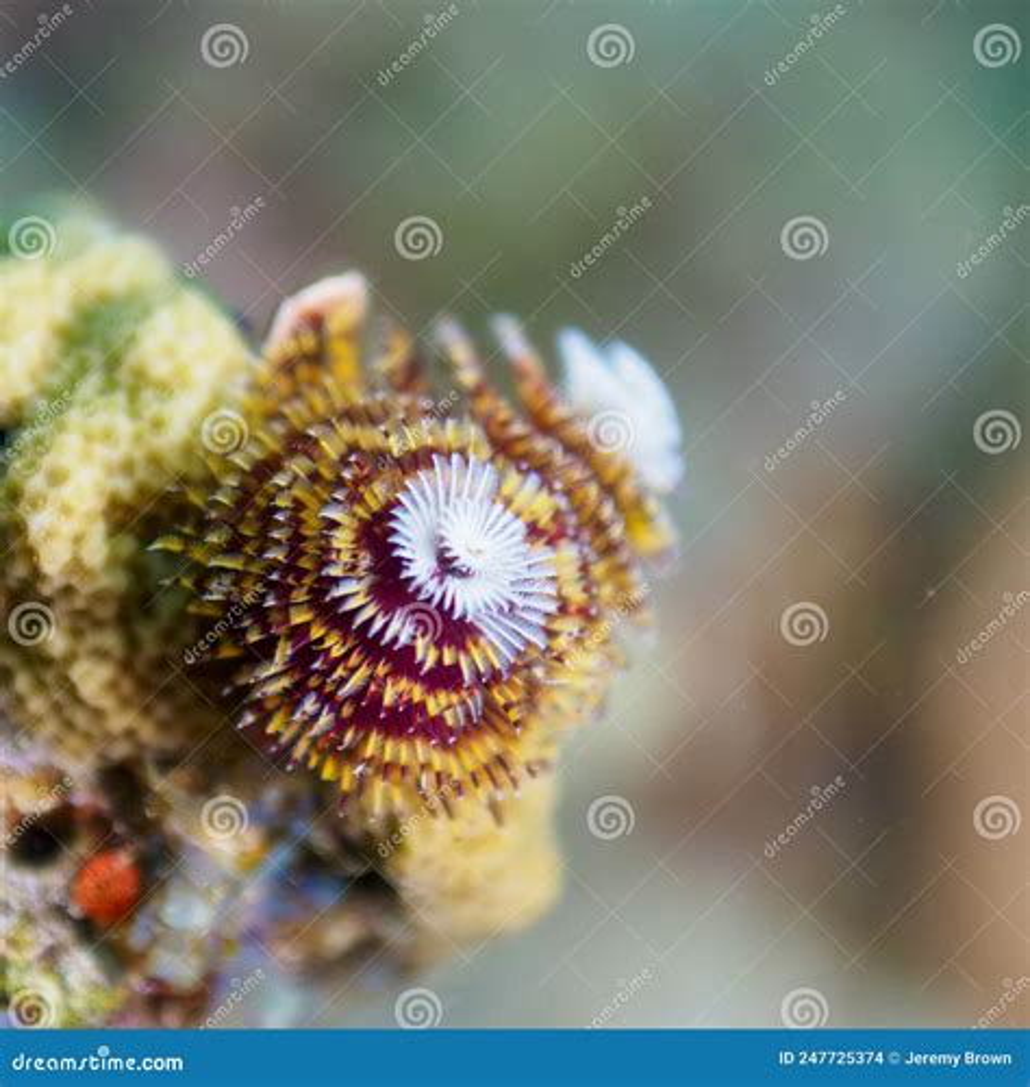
How much is the width of the spiral worm crown at <416, 561>?
a) 27 mm b) 14 mm
Answer: b)
distance camera the spiral worm crown at <416, 561>
a) 84 mm b) 50 mm c) 141 mm d) 30 mm
Answer: b)
